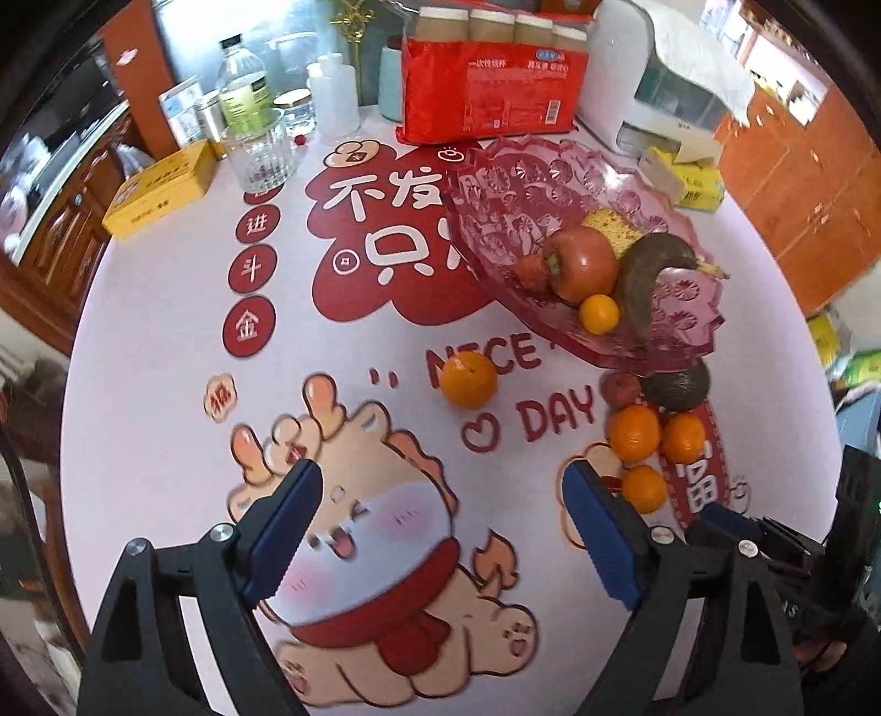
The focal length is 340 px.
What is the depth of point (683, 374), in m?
0.222
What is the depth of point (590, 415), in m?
0.255
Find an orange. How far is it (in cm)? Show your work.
Pixel: (469, 381)
Edges: (448, 359), (488, 399)
Size in pixels = sqrt((488 - 448)^2 + (399 - 359)^2) = 57 px
True size: about 3.9 cm
Distance = focal length * true size / size in pixels = 340 * 3.9 / 57 = 23.3 cm
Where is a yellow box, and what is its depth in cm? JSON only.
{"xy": [181, 177], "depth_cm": 28.9}
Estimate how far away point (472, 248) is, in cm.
22.6
